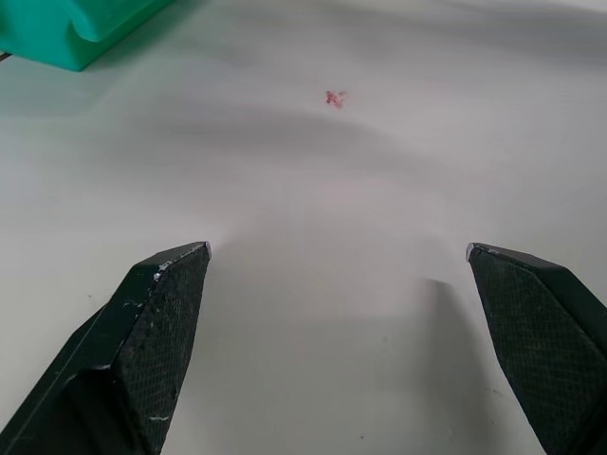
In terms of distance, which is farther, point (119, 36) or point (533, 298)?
point (119, 36)

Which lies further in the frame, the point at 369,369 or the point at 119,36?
the point at 119,36

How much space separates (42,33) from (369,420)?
178 mm

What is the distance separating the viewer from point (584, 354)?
0.061 meters

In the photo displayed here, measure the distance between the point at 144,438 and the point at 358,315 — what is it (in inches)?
2.36

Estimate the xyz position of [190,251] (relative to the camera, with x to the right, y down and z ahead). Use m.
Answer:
(-0.027, 0.005, 0.088)

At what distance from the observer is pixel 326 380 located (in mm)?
92

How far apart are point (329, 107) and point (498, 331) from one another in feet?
0.371

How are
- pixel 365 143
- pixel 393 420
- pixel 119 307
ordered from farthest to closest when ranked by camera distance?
pixel 365 143 → pixel 393 420 → pixel 119 307

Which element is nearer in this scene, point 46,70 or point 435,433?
point 435,433

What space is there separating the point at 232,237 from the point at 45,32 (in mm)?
116

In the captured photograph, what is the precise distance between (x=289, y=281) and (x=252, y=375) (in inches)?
1.11

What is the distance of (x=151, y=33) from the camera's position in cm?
18.4

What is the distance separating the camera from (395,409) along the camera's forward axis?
0.089m

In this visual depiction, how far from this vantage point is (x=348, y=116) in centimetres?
15.9

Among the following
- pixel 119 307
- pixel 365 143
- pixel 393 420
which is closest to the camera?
pixel 119 307

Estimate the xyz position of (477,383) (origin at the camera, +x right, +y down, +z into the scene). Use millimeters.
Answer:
(44, 39, 94)

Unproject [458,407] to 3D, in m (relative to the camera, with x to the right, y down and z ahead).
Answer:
(0.038, 0.044, 0.090)

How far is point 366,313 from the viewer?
0.341 ft

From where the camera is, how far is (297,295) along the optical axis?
10.5 centimetres

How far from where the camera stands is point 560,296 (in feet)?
0.212

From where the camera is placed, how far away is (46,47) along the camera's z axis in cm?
15.0

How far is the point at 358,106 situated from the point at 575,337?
12.7 cm
